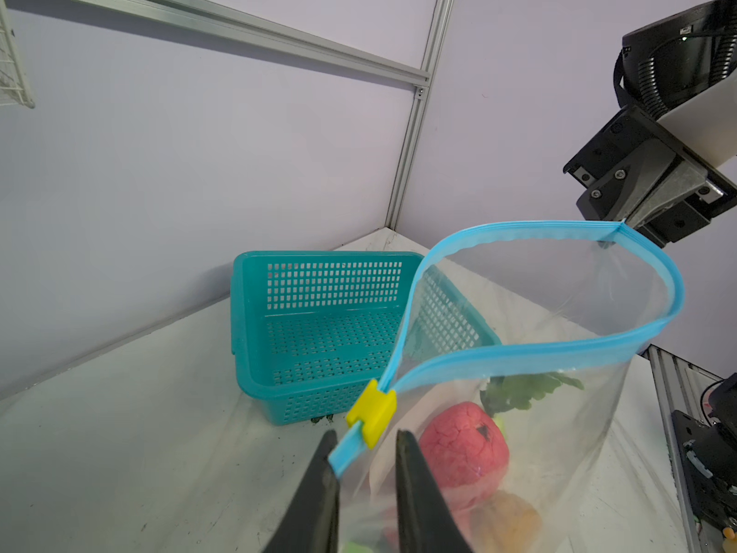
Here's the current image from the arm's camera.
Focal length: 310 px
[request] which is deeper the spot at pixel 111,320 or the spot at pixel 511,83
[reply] the spot at pixel 511,83
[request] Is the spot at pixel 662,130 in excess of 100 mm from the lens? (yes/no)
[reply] yes
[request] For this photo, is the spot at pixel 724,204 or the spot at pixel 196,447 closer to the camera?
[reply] the spot at pixel 724,204
